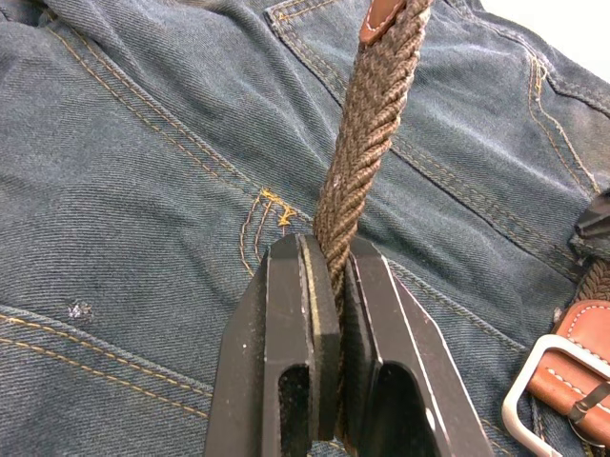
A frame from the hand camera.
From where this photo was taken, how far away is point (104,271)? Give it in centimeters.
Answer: 13.7 centimeters.
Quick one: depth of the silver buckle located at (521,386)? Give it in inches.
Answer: 5.3 inches.
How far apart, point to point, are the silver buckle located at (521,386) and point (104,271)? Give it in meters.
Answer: 0.157 meters.
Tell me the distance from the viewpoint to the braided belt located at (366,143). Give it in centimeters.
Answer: 7.6 centimeters.
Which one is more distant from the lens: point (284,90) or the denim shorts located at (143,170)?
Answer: Point (284,90).
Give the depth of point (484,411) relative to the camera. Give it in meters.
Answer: 0.140 meters.
